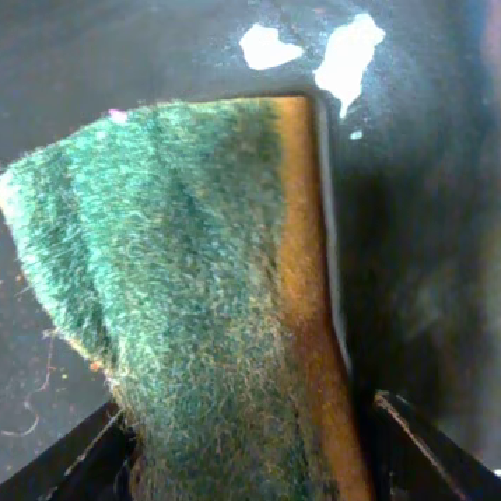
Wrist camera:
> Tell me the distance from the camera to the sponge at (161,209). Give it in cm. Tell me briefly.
Looks like 7.9cm.
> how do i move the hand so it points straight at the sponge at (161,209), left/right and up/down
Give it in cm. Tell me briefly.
The move is 1.6cm to the left and 4.5cm up.
